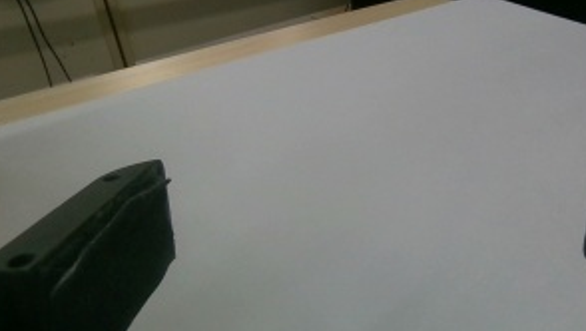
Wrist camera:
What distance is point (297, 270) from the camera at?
23.0 centimeters
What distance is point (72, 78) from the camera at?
141.8 centimeters
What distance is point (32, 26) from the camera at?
128.3 centimeters
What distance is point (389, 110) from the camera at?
35.2 centimeters
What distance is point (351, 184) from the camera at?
28.2 centimeters
